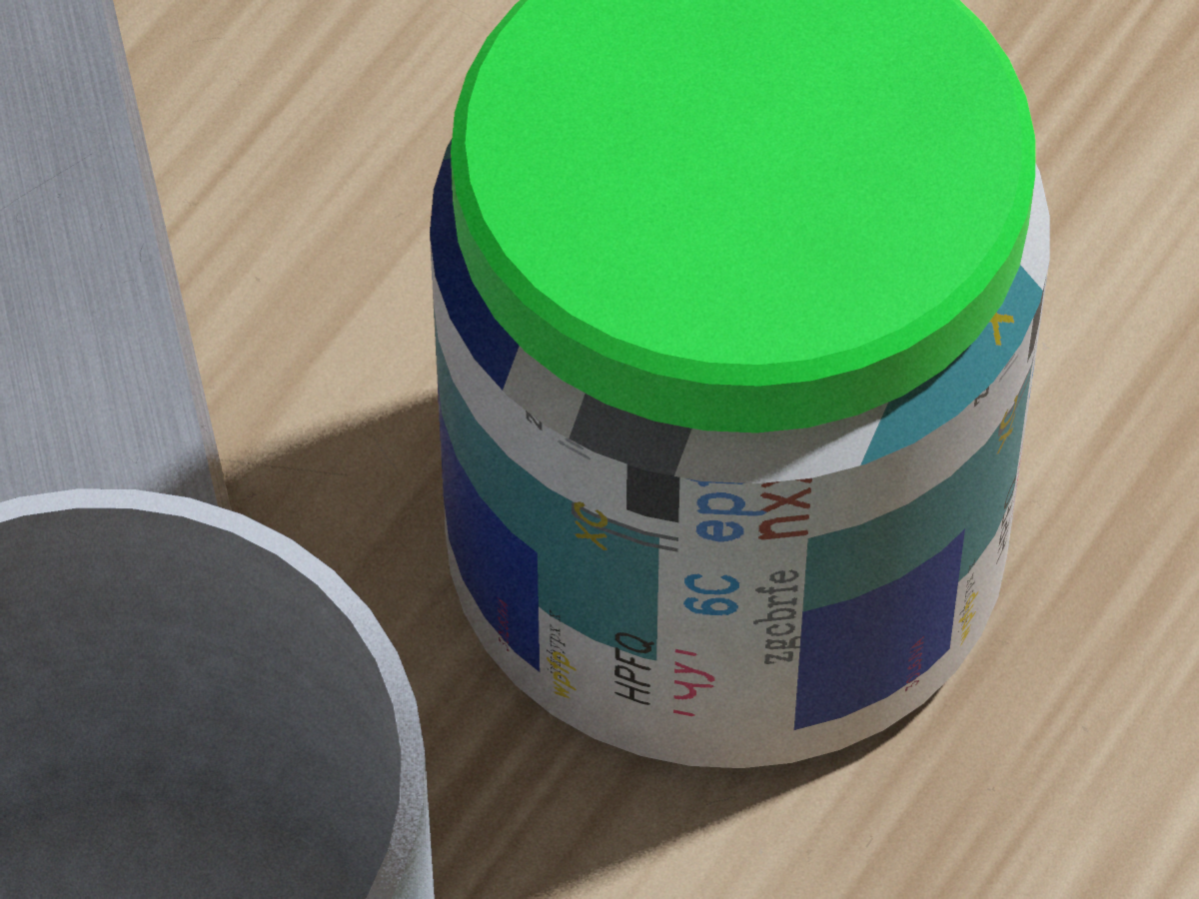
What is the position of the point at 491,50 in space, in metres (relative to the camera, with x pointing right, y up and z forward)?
(-0.015, 0.054, 0.610)

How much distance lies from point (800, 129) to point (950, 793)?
0.115 m

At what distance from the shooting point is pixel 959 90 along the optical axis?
0.606m

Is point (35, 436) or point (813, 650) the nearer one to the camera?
point (813, 650)

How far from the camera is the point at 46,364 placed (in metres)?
0.692

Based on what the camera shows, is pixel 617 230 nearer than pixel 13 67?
Yes

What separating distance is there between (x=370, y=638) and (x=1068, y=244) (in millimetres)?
183

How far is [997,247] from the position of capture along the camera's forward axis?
1.943ft

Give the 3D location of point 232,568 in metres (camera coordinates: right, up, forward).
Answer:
(-0.049, -0.016, 0.598)

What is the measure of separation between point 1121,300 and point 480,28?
11.7cm

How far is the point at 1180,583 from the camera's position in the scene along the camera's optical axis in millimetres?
684

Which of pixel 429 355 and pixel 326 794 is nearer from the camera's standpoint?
pixel 326 794

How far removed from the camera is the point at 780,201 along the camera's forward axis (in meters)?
0.596

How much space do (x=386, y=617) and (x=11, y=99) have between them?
11.1cm

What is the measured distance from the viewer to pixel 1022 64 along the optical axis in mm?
740

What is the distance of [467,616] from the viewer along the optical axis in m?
0.673

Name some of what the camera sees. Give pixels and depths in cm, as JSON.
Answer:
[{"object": "jar", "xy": [734, 361], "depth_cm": 58.1}]

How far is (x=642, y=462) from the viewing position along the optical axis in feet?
1.955
